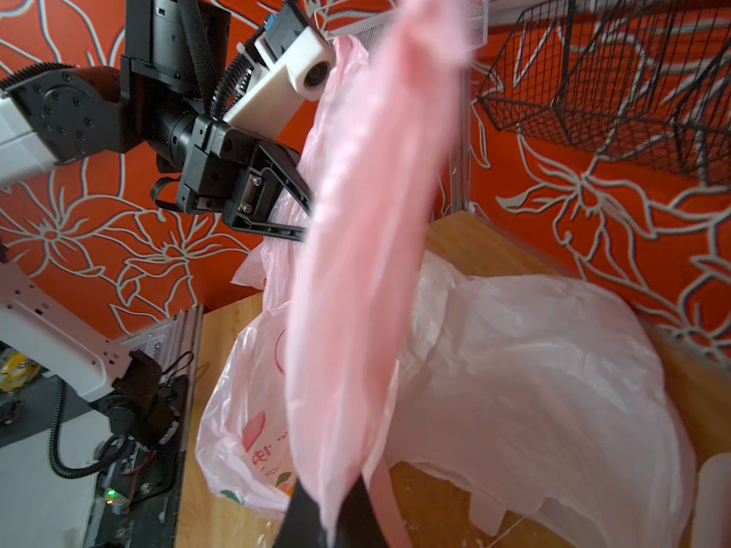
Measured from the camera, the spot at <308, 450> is 6.7cm away.
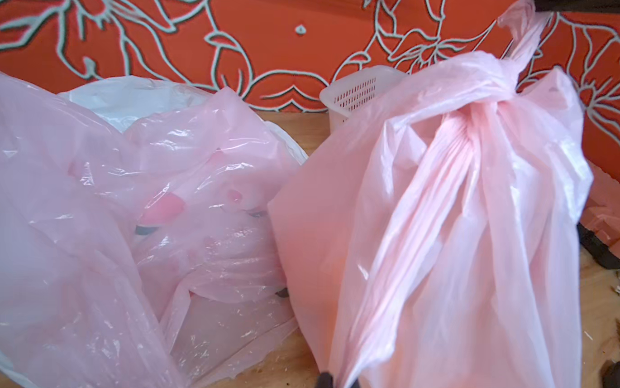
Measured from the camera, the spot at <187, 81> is 55.3cm away.
